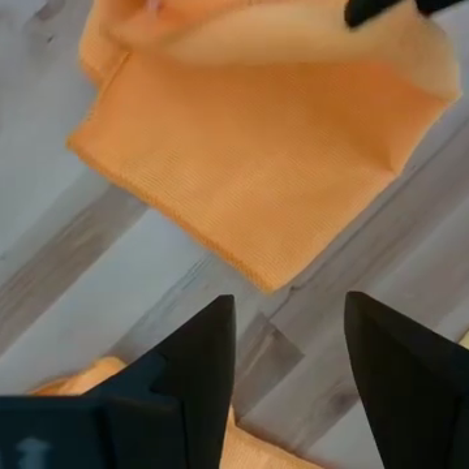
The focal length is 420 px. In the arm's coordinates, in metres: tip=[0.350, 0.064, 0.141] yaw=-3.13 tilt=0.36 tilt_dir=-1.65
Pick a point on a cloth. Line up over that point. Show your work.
Cloth: pixel (266, 108)
Where the gripper would land: (257, 274)
Gap right in the picture ≈ 0.004 m
Gap up in the picture ≈ 0.097 m
Picture right, in the arm's axes = (cos(yaw), sin(yaw)) = (cos(-3.13), sin(-3.13)) = (-1.000, -0.012)
Picture up, in the arm's axes = (-sin(yaw), cos(yaw)) = (0.012, -1.000)
Move = gap right * picture right + gap up * picture up = 0.004 * (-1.000, -0.012) + 0.097 * (0.012, -1.000) = (-0.003, -0.097) m
Target = tip + move = (0.350, 0.064) + (-0.003, -0.097) = (0.347, -0.033) m
Distance to move = sqrt((-0.003)^2 + (-0.097)^2) = 0.097 m
Lined up already (within 0.02 m)? 0.097 >= 0.02, so no
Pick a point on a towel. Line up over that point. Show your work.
Towel: pixel (246, 448)
Where the gripper would land: (257, 274)
Gap right in the picture ≈ -0.007 m
Gap up in the picture ≈ -0.102 m
Picture right, in the arm's axes = (cos(yaw), sin(yaw)) = (cos(-3.13), sin(-3.13)) = (-1.000, -0.012)
Picture up, in the arm's axes = (-sin(yaw), cos(yaw)) = (0.012, -1.000)
Move = gap right * picture right + gap up * picture up = -0.007 * (-1.000, -0.012) + (-0.102) * (0.012, -1.000) = (0.006, 0.102) m
Target = tip + move = (0.350, 0.064) + (0.006, 0.102) = (0.356, 0.166) m
Distance to move = sqrt(0.006^2 + 0.102^2) = 0.102 m
Lined up already (within 0.02 m)? 0.102 >= 0.02, so no
